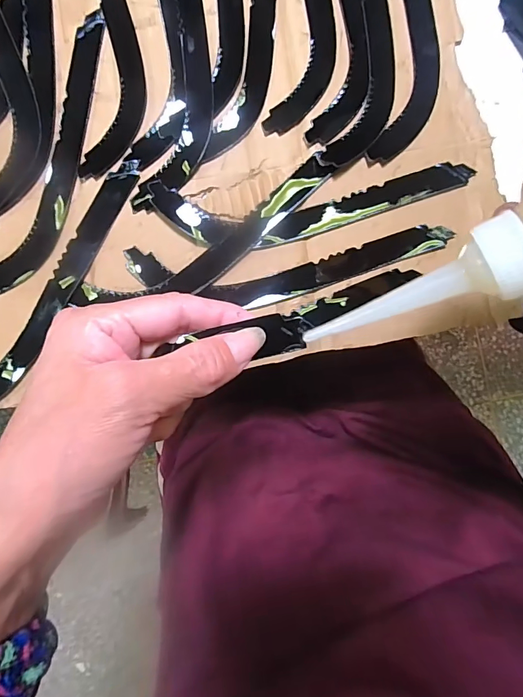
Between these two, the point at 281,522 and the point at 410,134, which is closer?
the point at 410,134

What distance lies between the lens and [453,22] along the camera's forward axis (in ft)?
0.908

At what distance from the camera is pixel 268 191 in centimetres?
27.3

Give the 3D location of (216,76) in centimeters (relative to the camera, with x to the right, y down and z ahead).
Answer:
(-3.1, -18.7, 26.8)

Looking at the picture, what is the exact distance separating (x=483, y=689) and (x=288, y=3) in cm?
41.6

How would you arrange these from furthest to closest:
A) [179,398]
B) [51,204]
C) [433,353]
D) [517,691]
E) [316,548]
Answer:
[433,353] → [316,548] → [51,204] → [517,691] → [179,398]

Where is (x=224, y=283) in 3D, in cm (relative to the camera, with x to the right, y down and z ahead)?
(-2.5, -4.5, 27.3)

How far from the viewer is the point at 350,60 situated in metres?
0.272

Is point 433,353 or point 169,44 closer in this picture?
point 169,44

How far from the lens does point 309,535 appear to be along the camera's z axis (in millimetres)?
331

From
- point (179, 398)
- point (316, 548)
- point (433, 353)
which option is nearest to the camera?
point (179, 398)

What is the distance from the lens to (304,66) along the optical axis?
0.273 metres

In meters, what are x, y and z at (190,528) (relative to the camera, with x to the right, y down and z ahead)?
(-0.061, 0.149, 0.367)

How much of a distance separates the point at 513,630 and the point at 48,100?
41.9 centimetres

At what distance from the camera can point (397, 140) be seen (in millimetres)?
274

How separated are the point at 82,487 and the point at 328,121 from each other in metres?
0.263

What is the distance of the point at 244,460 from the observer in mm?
373

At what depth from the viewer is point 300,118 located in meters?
0.273

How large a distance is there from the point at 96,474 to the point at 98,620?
119.6 cm

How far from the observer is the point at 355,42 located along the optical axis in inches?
10.68

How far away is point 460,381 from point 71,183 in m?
1.057

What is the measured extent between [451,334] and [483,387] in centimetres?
15.4

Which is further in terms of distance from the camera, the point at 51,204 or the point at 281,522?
the point at 281,522
